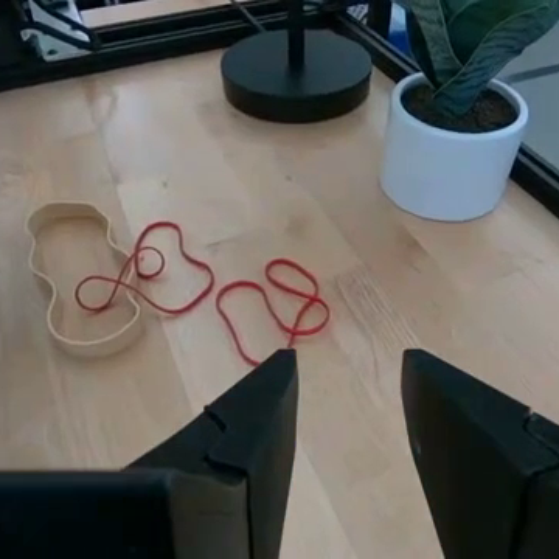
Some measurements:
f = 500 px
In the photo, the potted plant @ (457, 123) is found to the right of the gripper.
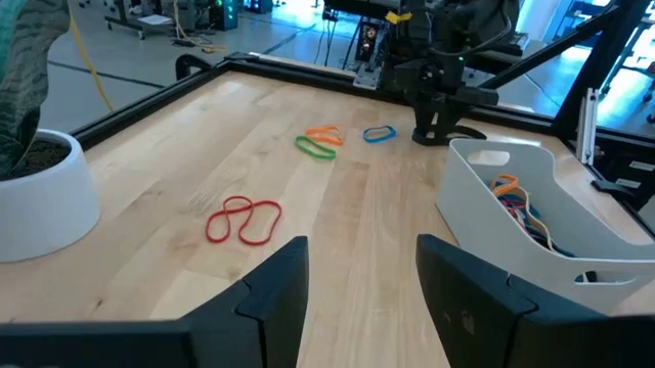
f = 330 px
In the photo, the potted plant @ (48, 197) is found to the left of the gripper.
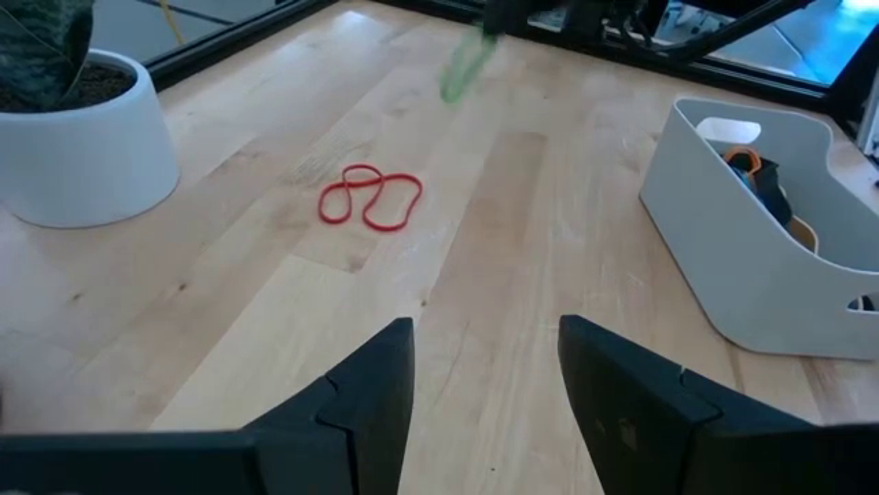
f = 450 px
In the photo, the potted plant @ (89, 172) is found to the left of the gripper.
